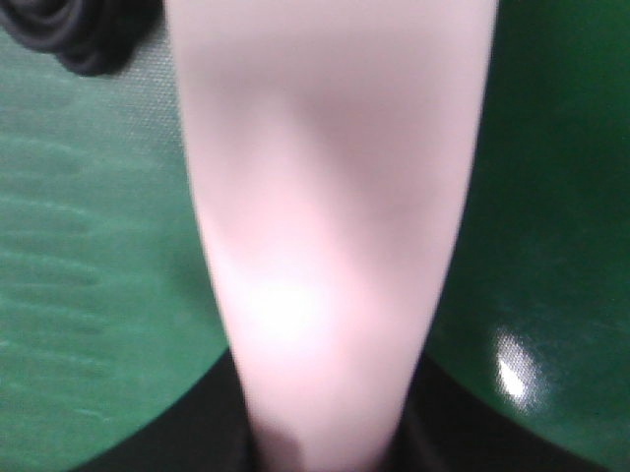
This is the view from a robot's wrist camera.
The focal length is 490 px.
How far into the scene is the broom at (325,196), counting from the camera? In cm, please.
6.9cm

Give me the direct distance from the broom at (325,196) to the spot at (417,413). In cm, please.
3.5cm

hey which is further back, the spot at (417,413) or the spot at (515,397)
the spot at (515,397)

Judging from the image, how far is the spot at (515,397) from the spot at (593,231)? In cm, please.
7.0cm

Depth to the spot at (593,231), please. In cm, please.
15.6cm

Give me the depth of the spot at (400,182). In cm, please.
7.0cm

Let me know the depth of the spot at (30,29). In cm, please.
11.1cm

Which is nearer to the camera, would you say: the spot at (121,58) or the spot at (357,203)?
the spot at (357,203)

